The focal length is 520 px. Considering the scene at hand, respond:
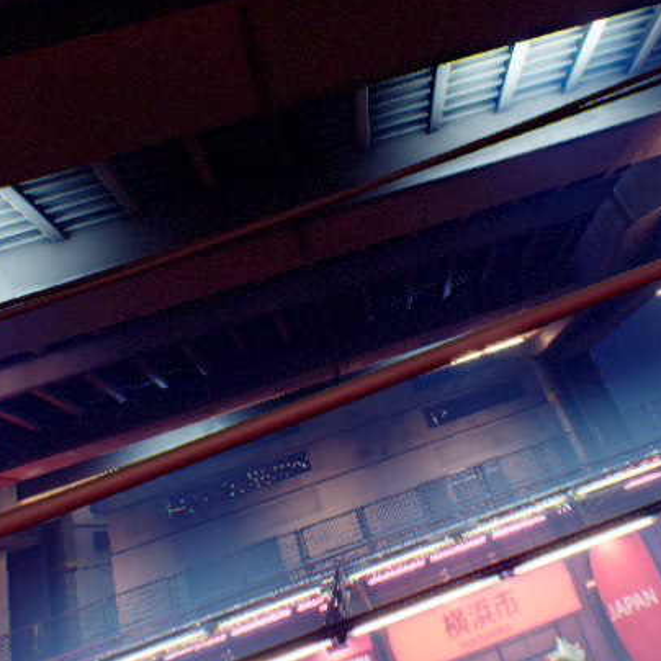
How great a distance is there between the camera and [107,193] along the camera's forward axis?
36.5 feet

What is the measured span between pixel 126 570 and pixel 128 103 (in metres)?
40.6

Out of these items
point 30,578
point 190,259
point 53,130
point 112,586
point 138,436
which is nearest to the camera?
point 53,130

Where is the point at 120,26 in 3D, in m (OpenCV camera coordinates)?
(-2.61, -3.81, 6.32)

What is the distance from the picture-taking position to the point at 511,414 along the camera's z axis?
41670mm

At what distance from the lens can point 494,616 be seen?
62.2 ft

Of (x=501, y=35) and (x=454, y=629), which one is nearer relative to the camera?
(x=501, y=35)

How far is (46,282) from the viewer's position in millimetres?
11418

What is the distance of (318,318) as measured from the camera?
21.5 metres

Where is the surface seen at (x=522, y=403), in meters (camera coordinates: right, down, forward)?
(15.42, 5.57, 41.86)

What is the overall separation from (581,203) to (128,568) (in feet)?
128

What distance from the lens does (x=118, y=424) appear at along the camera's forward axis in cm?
2186

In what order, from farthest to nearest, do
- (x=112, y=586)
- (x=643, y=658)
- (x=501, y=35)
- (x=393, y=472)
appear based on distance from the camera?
1. (x=112, y=586)
2. (x=393, y=472)
3. (x=643, y=658)
4. (x=501, y=35)

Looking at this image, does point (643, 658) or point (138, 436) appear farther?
point (138, 436)

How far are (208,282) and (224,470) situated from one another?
3210 centimetres

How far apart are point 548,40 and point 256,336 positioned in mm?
14463

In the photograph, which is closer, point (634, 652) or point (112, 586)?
point (634, 652)

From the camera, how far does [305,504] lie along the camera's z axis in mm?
41101

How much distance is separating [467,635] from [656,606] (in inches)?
264

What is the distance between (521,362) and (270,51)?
131 feet

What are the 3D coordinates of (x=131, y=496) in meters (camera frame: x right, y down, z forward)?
(-15.08, 12.38, 42.13)

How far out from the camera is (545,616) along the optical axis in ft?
61.7

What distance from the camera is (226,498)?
4167 cm
